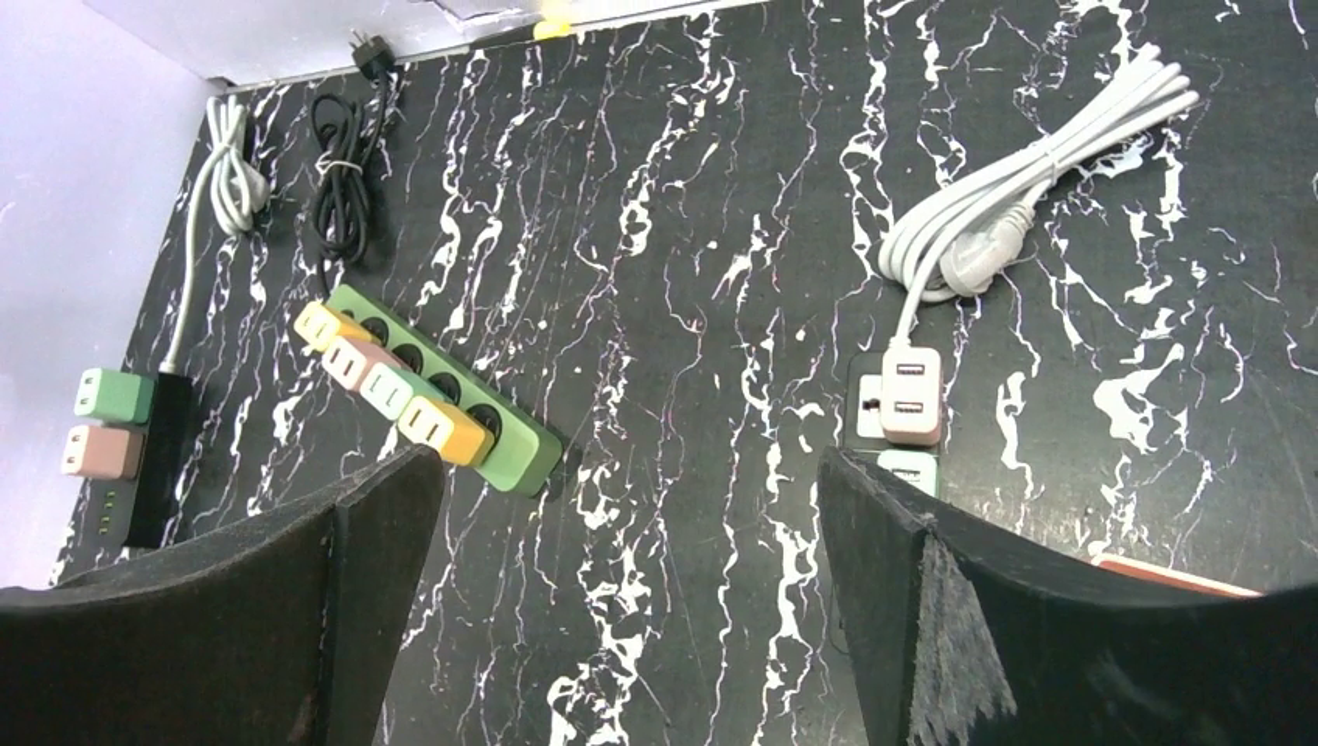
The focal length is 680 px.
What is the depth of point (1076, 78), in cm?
39.3
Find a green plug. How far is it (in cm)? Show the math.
Pixel: (112, 400)
Opposite edges: (109, 421), (119, 372)
Size in pixels = √((119 - 109)² + (421 - 372)²) = 50 px
Physical size ≈ 4.3 cm
Depth = focal length · physical size / size in pixels = 680 · 4.3 / 50 = 58.5 cm
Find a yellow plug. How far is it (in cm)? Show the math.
Pixel: (437, 426)
Opposite edges: (405, 407), (486, 454)
Size in pixels = √((486 - 405)² + (454 - 407)²) = 94 px
Physical size ≈ 5.8 cm
Depth = focal length · physical size / size in pixels = 680 · 5.8 / 94 = 42.0 cm
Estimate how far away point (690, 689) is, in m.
0.388
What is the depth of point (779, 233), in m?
0.440
